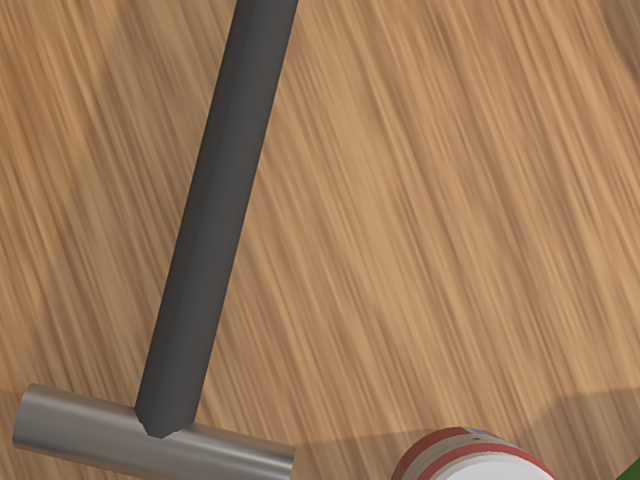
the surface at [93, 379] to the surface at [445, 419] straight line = 147 mm.
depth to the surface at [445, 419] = 501 mm.
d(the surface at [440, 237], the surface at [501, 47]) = 85 mm.
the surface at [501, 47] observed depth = 513 mm.
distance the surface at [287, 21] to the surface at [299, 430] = 168 mm.
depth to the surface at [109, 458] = 475 mm.
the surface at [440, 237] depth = 507 mm.
